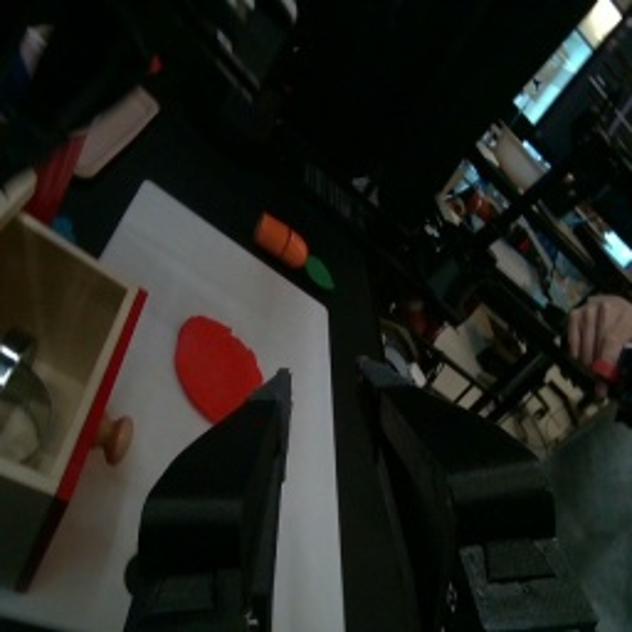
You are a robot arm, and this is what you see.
Looking at the spot at pixel (386, 262) and the spot at pixel (327, 606), what sits nearer the lens is the spot at pixel (327, 606).
From the lens, the spot at pixel (277, 556) is about 0.299 m away.
Of the spot at pixel (297, 149) and the spot at pixel (129, 391), nearest the camera position is the spot at pixel (129, 391).
The spot at pixel (117, 401) has a depth from the camera of 0.287 m.
In this image, the depth of the spot at pixel (87, 606) is roughly 0.215 m.
